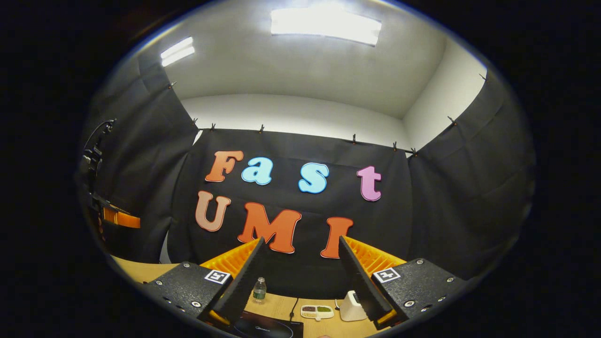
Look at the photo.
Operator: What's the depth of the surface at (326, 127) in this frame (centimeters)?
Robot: 176.8 centimeters
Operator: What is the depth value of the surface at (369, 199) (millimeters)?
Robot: 830 millimeters
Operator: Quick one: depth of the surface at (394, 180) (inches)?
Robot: 34.9 inches
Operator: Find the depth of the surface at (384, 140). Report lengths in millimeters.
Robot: 1734 millimeters
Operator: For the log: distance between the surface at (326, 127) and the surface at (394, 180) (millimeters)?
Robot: 1161 millimeters
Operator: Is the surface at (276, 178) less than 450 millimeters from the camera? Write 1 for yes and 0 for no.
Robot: 0
